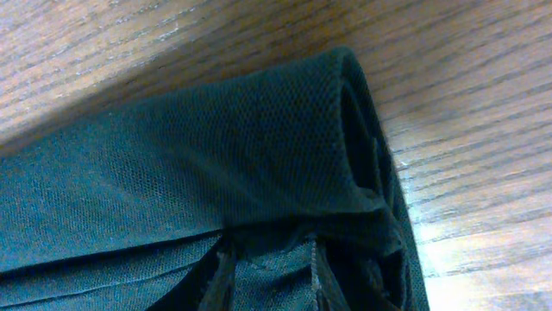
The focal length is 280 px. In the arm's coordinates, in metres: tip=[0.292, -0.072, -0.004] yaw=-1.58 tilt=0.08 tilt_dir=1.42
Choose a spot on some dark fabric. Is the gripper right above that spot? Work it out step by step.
Dark fabric: pixel (247, 155)
Going straight down, the gripper lands at: (272, 255)
Gap right in the image ≈ -0.006 m
Gap up in the image ≈ 0.039 m
Image right, in the arm's axes = (cos(yaw), sin(yaw)) = (cos(-1.58), sin(-1.58)) = (-0.009, -1.000)
Image up, in the arm's axes = (-sin(yaw), cos(yaw)) = (1.000, -0.009)
Move = gap right · image right + gap up · image up = -0.006 · (-0.009, -1.000) + 0.039 · (1.000, -0.009) = (0.039, 0.006) m
Goal = tip + move = (0.292, -0.072) + (0.039, 0.006) = (0.331, -0.066) m
Distance to move = √(0.039² + 0.006²) = 0.039 m
Lined up (within 0.02 m)? 0.039 ≥ 0.02, so no
